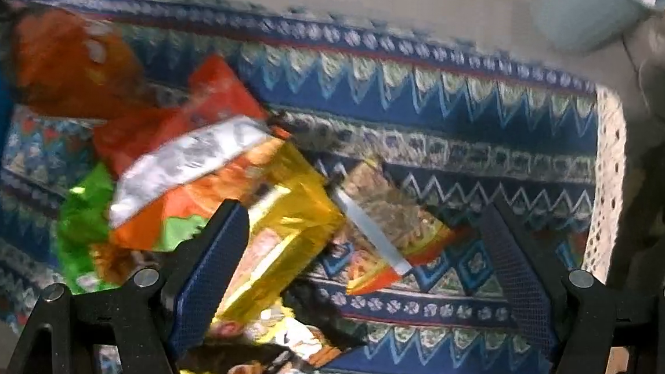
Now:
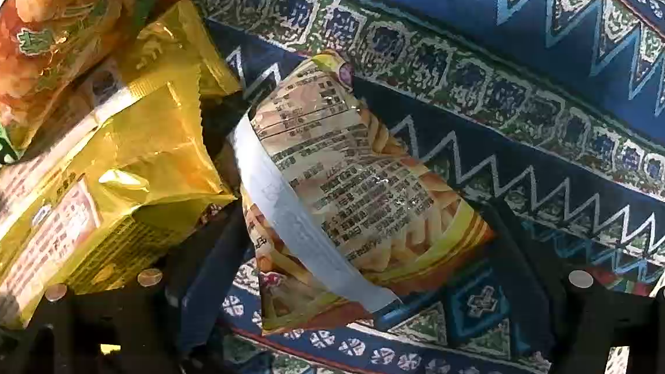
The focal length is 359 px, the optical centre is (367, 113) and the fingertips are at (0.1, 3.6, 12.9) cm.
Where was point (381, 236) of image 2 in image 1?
[404, 233]
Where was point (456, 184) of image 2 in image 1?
[442, 202]
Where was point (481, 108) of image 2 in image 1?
[446, 162]
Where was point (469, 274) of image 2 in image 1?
[465, 248]
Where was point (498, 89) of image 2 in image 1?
[453, 150]
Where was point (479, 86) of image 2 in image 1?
[442, 151]
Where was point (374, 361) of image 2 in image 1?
[426, 314]
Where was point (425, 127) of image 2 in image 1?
[420, 179]
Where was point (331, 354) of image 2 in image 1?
[400, 315]
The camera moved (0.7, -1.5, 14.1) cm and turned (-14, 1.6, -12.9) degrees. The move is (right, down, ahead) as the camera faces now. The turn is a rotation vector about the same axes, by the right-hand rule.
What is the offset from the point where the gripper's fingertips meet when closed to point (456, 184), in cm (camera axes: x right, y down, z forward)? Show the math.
Match in image 1: (442, 202)
Lens distortion: too large to triangulate
Estimated depth ≈ 13.7 cm
Right of the camera ≈ 3.6 cm
Down from the camera ≈ 2.8 cm
Offset = (right, down, depth) - fingertips = (3.6, 2.8, 13.7) - (0.1, 3.6, 12.9) = (3.5, -0.8, 0.8) cm
Would closing now pinch that exact spot? maybe
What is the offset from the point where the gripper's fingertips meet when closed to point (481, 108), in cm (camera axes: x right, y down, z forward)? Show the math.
Match in image 1: (446, 162)
Lens distortion: small
Corrected for the turn = (446, 162) rotated by (14, -1.6, 12.9) degrees = (432, 90)
Parallax in x = 432 - 481 = -49 px
Pixels from centre = 432 - 367 = 65 px
Depth = (focal length · move right - pixels from centre · move ahead) / parallax = (359 · 0.7 - 65 · 14.1) / (-49) = (251.3 - 916.5) / (-49) = -665.2 / (-49) = 13.6 cm
Right of the camera ≈ 4.5 cm
Down from the camera ≈ -0.2 cm
Offset = (right, down, depth) - fingertips = (4.5, -0.2, 13.6) - (0.1, 3.6, 12.9) = (4.4, -3.8, 0.7) cm
Would closing now pinch that exact spot? no
